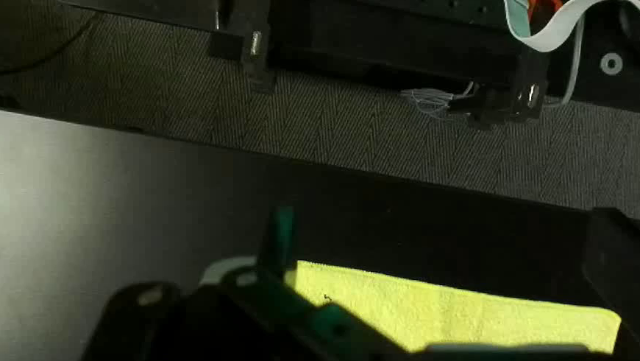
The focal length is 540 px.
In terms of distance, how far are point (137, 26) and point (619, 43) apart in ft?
3.597

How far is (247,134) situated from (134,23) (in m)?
0.372

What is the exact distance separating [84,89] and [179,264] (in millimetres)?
879

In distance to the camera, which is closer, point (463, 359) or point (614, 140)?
point (463, 359)

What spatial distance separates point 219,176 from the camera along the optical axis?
561 mm

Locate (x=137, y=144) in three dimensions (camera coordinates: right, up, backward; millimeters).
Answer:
(-185, 38, -558)

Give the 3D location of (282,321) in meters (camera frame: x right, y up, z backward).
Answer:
(-0.006, -0.024, -0.095)

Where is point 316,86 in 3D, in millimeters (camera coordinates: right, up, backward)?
(-8, 226, -1286)

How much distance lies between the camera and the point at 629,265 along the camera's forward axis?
0.442 feet

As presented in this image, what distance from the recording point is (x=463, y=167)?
1308mm

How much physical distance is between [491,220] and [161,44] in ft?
3.191

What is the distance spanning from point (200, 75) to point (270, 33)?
900 millimetres

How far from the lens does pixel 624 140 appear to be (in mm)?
1301

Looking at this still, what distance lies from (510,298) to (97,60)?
3.592 feet

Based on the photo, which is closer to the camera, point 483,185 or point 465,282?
point 465,282

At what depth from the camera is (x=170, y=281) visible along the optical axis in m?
0.574

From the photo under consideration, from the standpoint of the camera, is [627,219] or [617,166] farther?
[617,166]

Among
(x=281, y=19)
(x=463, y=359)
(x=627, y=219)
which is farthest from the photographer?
(x=281, y=19)

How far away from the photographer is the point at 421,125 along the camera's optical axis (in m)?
1.296

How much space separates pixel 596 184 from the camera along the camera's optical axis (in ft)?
4.306

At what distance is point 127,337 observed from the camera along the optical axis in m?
0.097

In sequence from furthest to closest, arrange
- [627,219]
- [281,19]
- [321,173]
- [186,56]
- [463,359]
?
[186,56], [321,173], [281,19], [627,219], [463,359]

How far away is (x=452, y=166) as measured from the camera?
4.290 ft
